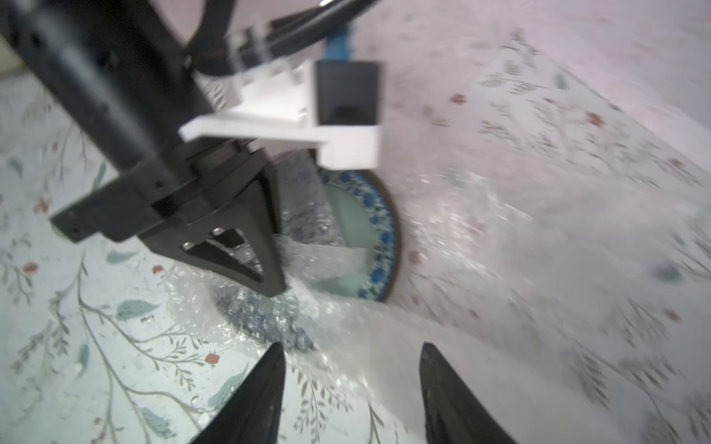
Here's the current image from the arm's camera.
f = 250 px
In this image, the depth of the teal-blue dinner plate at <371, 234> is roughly 21.5 cm.
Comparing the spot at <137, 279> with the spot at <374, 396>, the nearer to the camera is the spot at <374, 396>.
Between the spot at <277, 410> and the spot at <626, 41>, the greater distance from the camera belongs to the spot at <626, 41>.
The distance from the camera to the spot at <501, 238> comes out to 21.5 cm.
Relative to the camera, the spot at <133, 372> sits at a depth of 17.6 cm.
